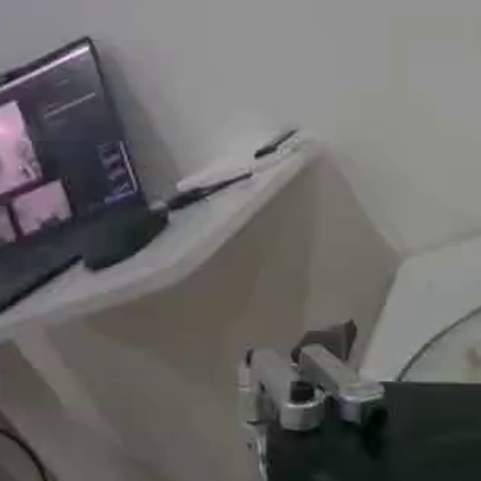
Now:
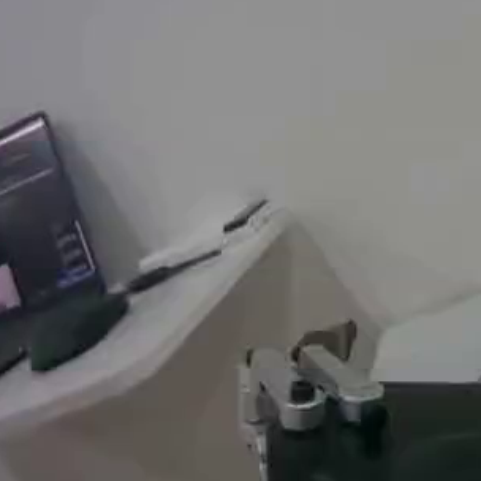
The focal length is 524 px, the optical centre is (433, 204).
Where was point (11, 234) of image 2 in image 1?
[63, 152]
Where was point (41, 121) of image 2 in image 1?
[88, 45]
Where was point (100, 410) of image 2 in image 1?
[143, 319]
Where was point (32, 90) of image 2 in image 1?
[78, 15]
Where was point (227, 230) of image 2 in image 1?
[257, 155]
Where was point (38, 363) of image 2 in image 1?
[89, 263]
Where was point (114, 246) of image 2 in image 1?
[154, 168]
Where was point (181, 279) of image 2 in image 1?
[214, 199]
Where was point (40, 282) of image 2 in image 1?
[89, 197]
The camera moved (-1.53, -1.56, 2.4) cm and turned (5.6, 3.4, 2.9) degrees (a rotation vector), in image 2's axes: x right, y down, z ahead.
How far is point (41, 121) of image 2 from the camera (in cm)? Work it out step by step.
Match in image 1: (88, 45)
Lens distortion: small
Corrected for the turn = (88, 45) rotated by (-5.6, -3.4, -2.9) degrees = (44, 113)
Disparity in y = 113 - 121 = -8 px, too small to triangulate
Depth: about 68.6 cm
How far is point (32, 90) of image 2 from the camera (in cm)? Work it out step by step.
Match in image 1: (78, 15)
Lens distortion: small
Corrected for the turn = (78, 15) rotated by (-5.6, -3.4, -2.9) degrees = (34, 83)
Disparity in y = 83 - 90 = -7 px, too small to triangulate
Depth: about 69.2 cm
